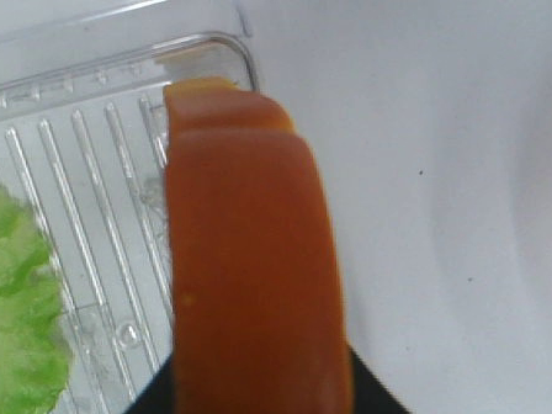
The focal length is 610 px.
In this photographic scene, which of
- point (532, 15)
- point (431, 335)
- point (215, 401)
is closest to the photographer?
point (215, 401)

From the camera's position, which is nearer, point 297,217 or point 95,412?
point 297,217

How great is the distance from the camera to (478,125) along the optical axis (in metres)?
0.195

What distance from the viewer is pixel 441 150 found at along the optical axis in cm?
19.7

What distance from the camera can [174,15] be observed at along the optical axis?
191mm

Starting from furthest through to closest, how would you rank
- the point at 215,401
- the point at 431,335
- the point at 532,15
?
the point at 431,335, the point at 532,15, the point at 215,401

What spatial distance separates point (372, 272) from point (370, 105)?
5.6cm

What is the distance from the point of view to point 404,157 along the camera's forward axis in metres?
0.198

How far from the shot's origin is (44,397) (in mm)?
207

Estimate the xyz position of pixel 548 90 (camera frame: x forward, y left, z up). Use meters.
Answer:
(0.193, -0.084, 0.036)

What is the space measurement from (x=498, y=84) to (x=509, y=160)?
0.024 metres

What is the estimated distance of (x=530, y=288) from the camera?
0.675ft

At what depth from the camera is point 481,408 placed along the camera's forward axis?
215mm

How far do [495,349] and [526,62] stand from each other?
0.311 ft

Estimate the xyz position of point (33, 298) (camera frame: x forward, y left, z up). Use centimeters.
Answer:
(20.1, 8.0, -3.1)

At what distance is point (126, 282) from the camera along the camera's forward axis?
209 mm

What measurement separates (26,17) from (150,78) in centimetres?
4.3

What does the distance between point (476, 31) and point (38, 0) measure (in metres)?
0.136

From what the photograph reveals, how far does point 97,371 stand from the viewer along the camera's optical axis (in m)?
0.216

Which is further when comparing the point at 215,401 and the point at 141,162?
the point at 141,162

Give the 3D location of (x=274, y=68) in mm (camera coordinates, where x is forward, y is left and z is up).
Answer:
(193, 1, 44)
